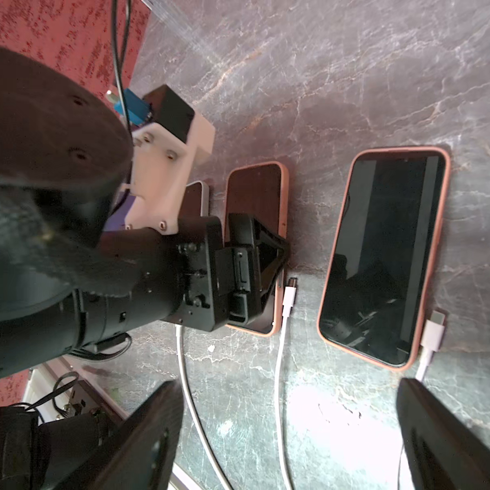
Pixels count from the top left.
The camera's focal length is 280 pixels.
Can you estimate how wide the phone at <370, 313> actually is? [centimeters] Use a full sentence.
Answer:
The true width of the phone at <370, 313> is 7.4 cm.
